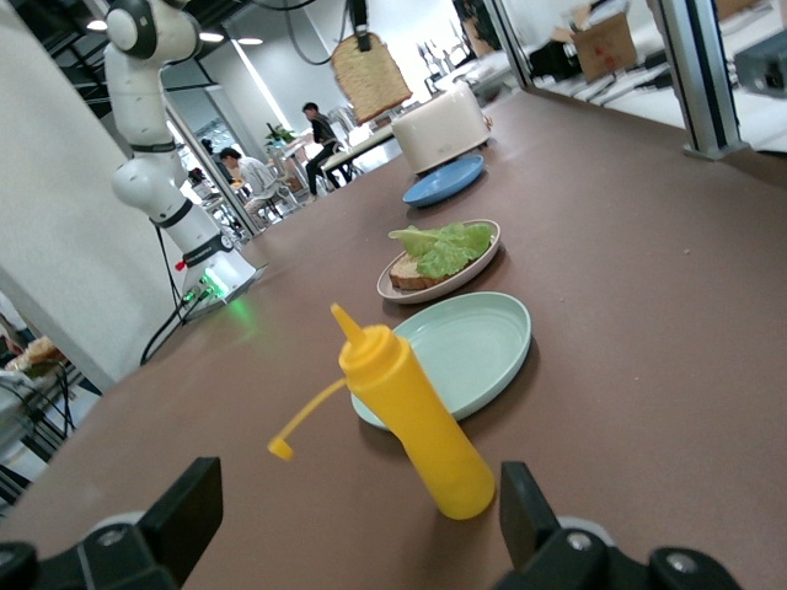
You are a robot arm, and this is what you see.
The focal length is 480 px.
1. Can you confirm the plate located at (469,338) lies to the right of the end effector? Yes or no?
yes
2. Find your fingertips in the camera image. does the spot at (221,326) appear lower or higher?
higher
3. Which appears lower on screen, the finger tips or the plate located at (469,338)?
the finger tips
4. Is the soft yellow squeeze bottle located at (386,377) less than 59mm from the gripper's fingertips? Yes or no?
no
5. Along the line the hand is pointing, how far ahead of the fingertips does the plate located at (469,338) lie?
around 0.338m
